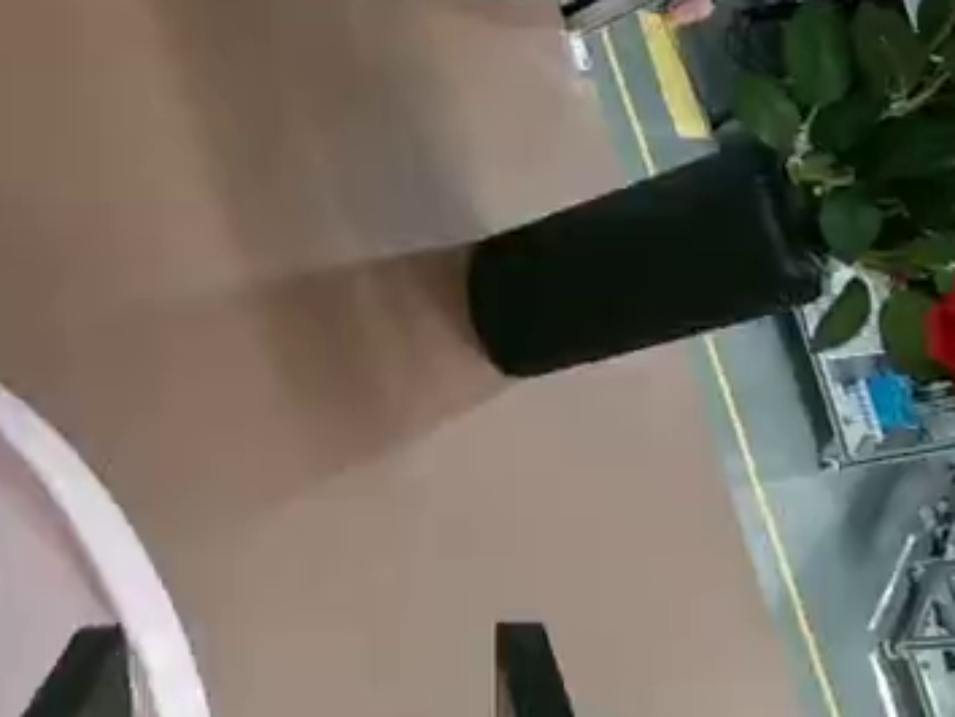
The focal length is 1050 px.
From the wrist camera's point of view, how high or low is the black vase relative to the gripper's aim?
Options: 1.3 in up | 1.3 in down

1.3 in up

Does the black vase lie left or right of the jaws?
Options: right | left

right

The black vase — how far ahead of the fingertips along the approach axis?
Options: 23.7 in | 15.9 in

15.9 in

